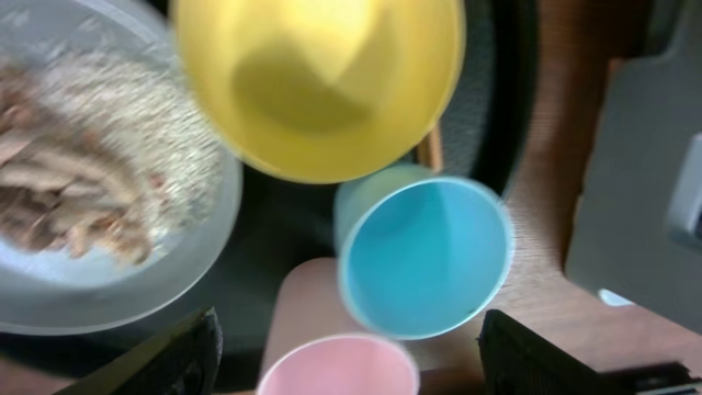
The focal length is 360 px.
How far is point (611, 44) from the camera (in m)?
0.227
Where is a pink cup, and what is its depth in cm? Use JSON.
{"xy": [327, 358], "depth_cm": 21.8}
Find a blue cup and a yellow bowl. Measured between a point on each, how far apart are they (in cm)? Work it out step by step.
Blue cup: pixel (425, 234), depth ≈ 21.6 cm
Yellow bowl: pixel (323, 76), depth ≈ 19.7 cm
Offset across the image ≈ 10.8 cm
Depth offset = 21.6 - 19.7 = 1.9 cm
Straight-line distance = √(offset across the image² + depth offset²) = √(10.8² + 1.9²) = 11.0 cm
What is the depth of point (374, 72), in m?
0.200
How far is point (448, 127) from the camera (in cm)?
22.2
